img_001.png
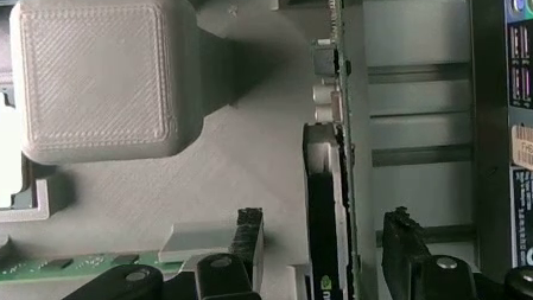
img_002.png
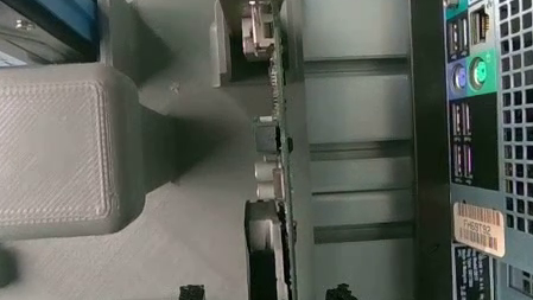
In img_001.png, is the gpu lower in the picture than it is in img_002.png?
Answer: no
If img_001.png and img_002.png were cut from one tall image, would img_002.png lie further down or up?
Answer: up
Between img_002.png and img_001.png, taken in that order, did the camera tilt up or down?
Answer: down
